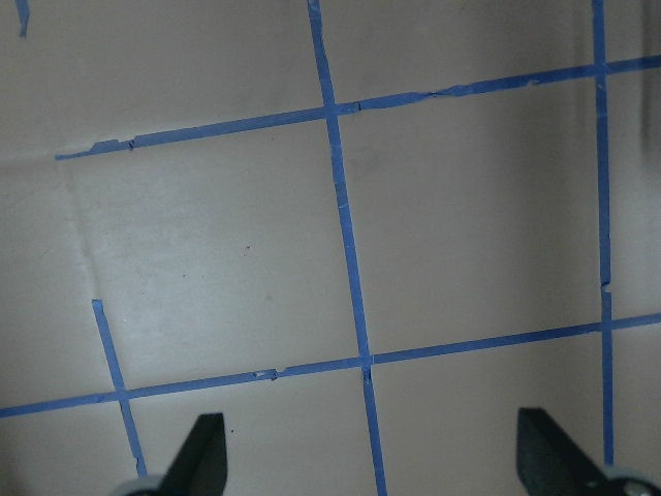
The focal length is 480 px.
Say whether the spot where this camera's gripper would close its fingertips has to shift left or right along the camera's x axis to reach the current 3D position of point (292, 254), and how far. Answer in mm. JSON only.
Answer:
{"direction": "left", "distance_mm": 52}

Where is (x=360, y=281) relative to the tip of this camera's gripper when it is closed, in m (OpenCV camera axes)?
(0.012, -0.025, 0.295)

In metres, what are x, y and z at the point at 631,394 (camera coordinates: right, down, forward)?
(0.300, 0.152, 0.484)

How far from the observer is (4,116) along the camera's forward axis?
417 millimetres

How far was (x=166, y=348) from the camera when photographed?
0.47 m

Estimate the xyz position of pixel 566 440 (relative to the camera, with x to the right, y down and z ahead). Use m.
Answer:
(0.060, 0.051, 0.123)

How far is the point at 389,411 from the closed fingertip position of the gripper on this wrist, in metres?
0.35

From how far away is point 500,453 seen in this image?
1.630ft

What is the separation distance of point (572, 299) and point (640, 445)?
7.35 inches

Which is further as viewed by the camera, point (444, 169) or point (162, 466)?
point (162, 466)

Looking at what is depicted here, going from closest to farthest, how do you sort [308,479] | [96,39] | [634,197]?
1. [96,39]
2. [634,197]
3. [308,479]

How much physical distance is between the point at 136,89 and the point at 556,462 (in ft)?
1.37

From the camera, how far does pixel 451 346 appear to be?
470 millimetres

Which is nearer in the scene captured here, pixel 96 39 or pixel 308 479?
pixel 96 39

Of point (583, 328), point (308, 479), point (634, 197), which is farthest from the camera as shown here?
point (308, 479)

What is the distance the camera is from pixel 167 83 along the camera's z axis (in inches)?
16.26

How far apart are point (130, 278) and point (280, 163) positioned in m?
0.18

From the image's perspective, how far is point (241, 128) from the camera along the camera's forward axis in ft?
1.38

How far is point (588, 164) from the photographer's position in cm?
43.2

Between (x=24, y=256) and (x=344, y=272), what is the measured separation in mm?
300

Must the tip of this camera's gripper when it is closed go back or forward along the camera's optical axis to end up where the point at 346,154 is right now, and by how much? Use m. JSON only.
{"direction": "forward", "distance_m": 0.268}

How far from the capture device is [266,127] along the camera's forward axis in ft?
1.38

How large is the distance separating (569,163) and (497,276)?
0.12 meters

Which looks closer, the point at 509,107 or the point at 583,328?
the point at 509,107

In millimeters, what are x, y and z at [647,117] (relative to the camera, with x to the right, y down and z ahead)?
(277, -114, 423)

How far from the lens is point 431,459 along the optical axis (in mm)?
498

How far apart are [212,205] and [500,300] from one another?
11.29 inches
